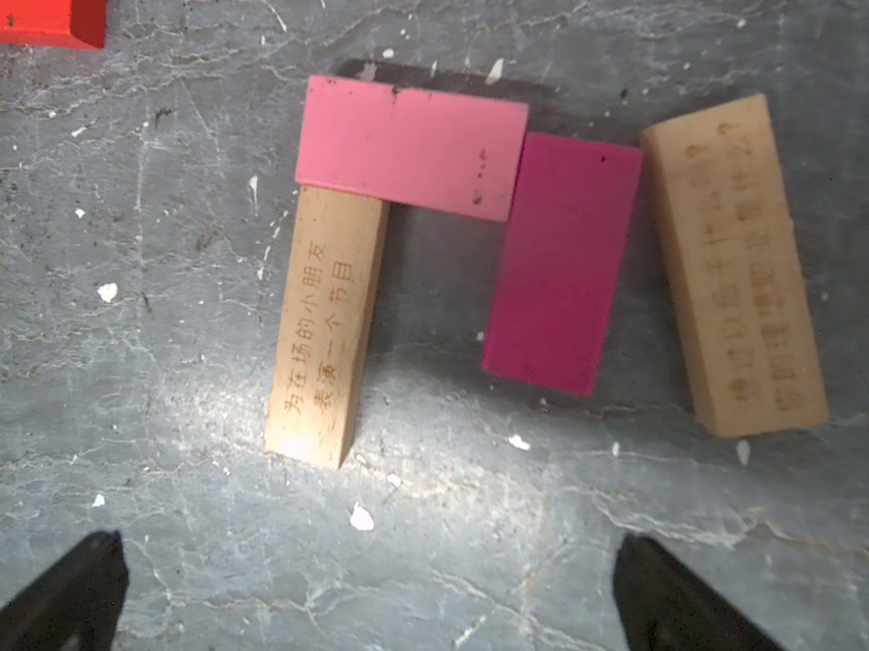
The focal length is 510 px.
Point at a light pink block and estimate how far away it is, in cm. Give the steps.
Position in the image: (412, 146)
Endpoints: (302, 129), (518, 163)
Apparent span = sqrt((518 - 302)^2 + (163 - 129)^2) = 219 px
Actual span ≈ 5.9 cm
Distance from the camera = focal length * actual span / apparent span = 510 * 5.9 / 219 = 13.7 cm
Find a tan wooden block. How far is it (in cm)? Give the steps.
Position in the image: (724, 222)
Endpoints: (702, 111), (766, 431)
Apparent span = sqrt((766 - 702)^2 + (431 - 111)^2) = 326 px
Actual span ≈ 7.5 cm
Distance from the camera = focal length * actual span / apparent span = 510 * 7.5 / 326 = 11.7 cm
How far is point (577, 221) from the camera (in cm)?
12.9
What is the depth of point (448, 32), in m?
0.15
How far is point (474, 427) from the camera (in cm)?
15.3
